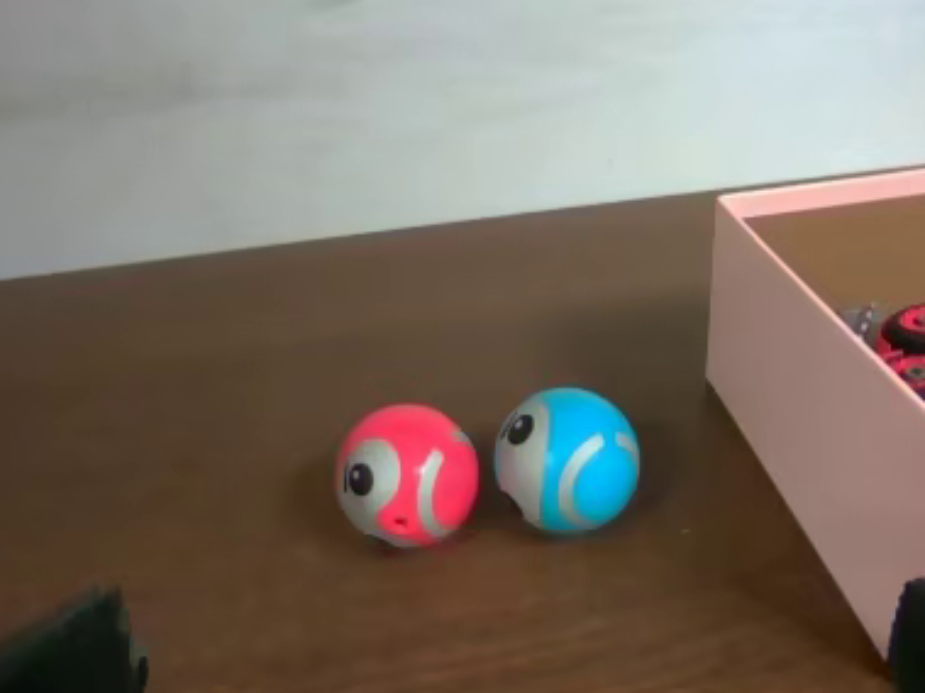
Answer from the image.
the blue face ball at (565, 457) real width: 5.5 cm
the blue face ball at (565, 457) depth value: 30.0 cm
